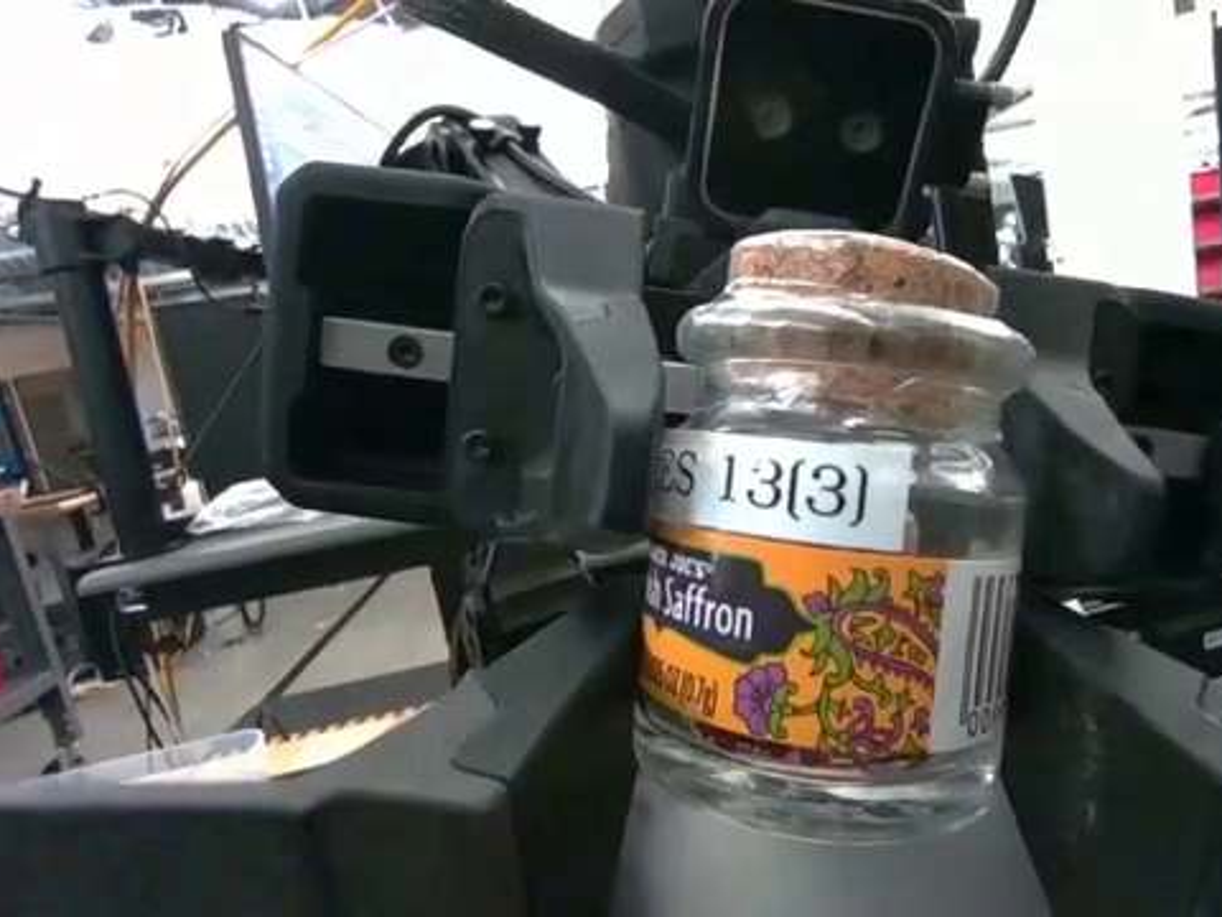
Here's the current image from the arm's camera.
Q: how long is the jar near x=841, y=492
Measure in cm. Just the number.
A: 6.1
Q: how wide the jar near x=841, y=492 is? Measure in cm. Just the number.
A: 3.9
